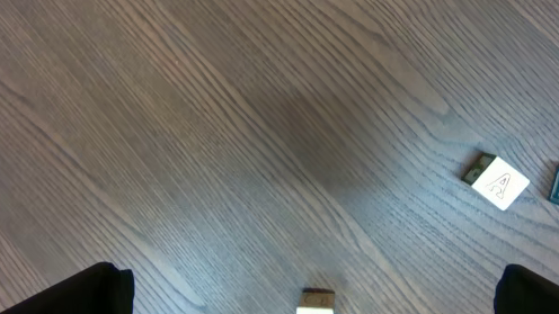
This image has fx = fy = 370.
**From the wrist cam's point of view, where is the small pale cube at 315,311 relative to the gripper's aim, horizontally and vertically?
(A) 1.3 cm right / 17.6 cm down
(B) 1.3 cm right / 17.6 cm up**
(A) 1.3 cm right / 17.6 cm down

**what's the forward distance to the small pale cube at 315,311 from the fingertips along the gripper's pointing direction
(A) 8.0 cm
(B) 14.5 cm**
(B) 14.5 cm

